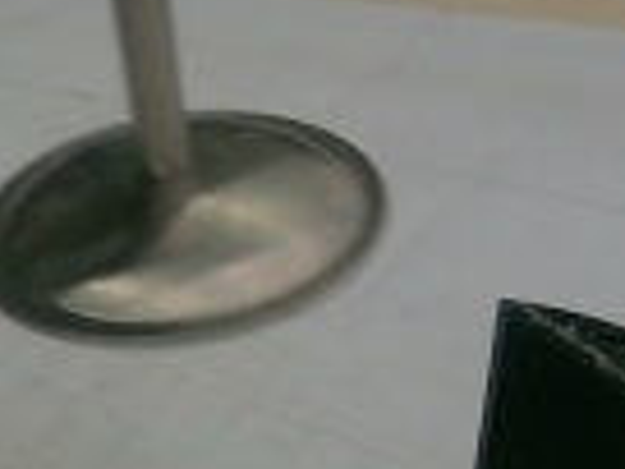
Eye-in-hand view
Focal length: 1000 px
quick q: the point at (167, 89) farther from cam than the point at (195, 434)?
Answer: yes
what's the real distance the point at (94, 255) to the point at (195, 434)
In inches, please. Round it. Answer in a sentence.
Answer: They're about 4 in apart.
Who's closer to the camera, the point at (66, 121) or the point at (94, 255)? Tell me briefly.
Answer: The point at (94, 255), I think.
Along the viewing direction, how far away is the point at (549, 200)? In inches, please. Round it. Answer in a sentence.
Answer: The camera is 14 in from the point at (549, 200).
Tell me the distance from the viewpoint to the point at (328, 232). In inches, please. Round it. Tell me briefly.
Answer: Roughly 13 in from the viewpoint.
